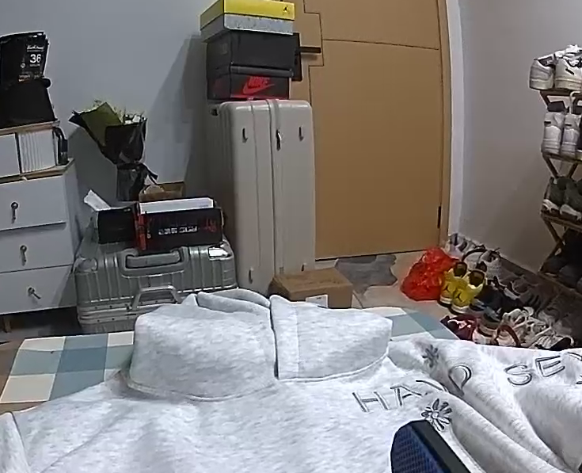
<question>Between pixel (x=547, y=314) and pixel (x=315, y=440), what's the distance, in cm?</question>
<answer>141.7</answer>
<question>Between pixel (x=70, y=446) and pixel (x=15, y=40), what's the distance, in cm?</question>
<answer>134.9</answer>
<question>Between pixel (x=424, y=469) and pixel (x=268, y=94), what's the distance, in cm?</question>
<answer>159.9</answer>
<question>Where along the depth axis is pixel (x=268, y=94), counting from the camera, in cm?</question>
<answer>160.4</answer>
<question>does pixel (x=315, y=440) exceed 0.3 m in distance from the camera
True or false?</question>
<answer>true</answer>
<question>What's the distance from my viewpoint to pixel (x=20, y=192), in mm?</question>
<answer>1315</answer>
